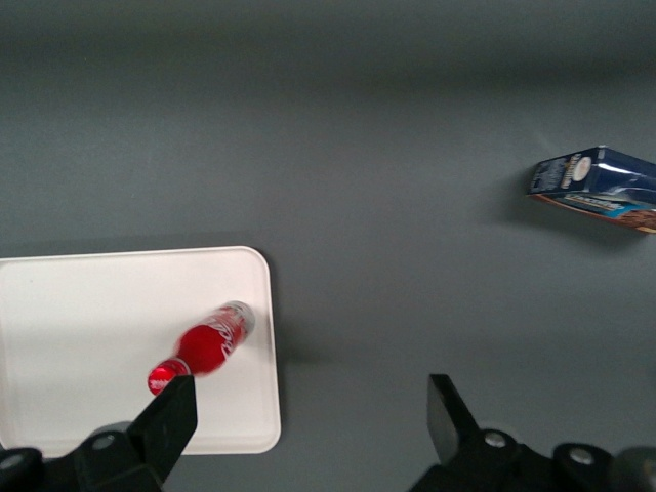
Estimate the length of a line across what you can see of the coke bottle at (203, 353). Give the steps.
Actual size ≈ 4.8 cm
Opposite edges: (183, 333), (218, 368)
Size in pixels = √((218 - 183)² + (368 - 333)²) = 49 px
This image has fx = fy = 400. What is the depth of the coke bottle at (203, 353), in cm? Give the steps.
Distance = focal length × actual size / size in pixels = 400 × 4.8 / 49 = 39.2 cm
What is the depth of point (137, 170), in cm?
48.4
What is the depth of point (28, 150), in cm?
48.7
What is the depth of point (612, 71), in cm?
45.3
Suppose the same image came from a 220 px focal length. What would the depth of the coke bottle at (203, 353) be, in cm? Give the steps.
Distance = focal length × actual size / size in pixels = 220 × 4.8 / 49 = 21.6 cm
